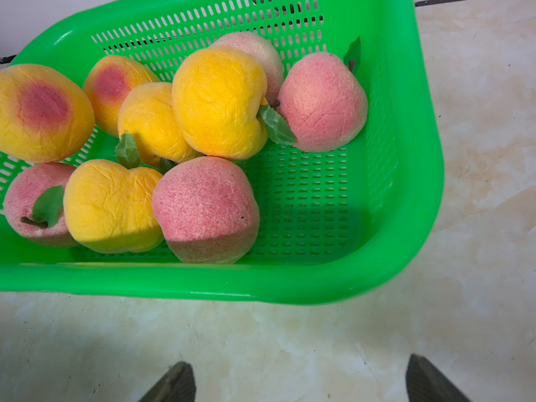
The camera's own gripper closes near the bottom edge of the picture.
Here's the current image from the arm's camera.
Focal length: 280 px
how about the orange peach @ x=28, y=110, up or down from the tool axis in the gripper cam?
Up
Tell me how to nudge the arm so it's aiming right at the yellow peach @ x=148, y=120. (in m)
Left: 0.129 m and up: 0.054 m
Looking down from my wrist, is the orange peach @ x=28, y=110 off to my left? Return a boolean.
True
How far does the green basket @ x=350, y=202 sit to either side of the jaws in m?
Right: 0.042 m
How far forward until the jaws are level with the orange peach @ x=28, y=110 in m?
Approx. 0.160 m
